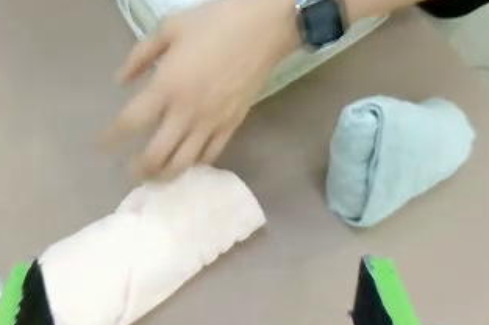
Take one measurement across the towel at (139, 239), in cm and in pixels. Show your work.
True size ≈ 9.5 cm
Edge pixels: (118, 208), (174, 291)
Size in pixels = √((174 - 118)² + (291 - 208)²) = 100 px
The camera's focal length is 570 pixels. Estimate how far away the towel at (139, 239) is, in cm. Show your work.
Depth = focal length · true size / size in pixels = 570 · 9.5 / 100 = 54.1 cm
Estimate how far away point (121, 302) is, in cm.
49.4
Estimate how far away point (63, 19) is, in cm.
69.4
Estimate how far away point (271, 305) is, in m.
0.549
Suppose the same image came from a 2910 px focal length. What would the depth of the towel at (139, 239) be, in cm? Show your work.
Depth = focal length · true size / size in pixels = 2910 · 9.5 / 100 = 276.4 cm
